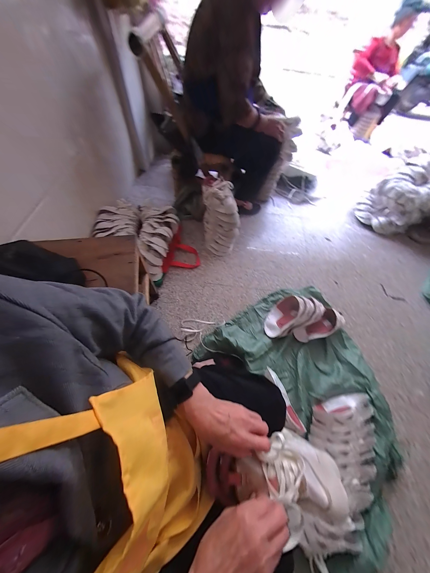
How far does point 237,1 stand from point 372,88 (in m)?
1.471

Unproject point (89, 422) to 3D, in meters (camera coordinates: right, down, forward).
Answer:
(-0.121, 0.132, 0.185)

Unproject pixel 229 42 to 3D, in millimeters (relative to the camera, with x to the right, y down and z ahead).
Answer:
(46, -752, 588)

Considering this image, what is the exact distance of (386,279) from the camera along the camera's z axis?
3.291ft

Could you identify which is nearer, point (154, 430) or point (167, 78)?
point (154, 430)

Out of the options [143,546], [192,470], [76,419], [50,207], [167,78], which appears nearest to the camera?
[76,419]

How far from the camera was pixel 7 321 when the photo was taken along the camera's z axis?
15.6 cm

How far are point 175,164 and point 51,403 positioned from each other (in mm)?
1068

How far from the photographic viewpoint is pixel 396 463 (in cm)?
61.9

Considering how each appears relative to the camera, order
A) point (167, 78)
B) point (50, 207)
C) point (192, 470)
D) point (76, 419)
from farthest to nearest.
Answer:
point (167, 78) > point (50, 207) > point (192, 470) > point (76, 419)

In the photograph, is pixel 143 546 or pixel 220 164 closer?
pixel 143 546

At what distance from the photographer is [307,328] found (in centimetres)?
84.0

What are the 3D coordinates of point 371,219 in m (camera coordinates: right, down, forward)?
(0.919, -0.390, 1.117)

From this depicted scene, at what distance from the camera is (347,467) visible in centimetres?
55.9

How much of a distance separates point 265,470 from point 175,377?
221mm

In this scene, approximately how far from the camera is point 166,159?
1.281 metres

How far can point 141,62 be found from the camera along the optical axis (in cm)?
59.2

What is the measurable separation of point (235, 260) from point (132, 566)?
37.14 inches

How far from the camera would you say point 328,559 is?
0.496 metres

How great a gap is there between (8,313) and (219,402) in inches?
12.53

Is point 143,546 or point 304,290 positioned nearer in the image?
point 143,546

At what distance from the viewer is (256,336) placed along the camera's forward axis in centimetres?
81.4

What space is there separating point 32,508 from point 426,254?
1.585 meters
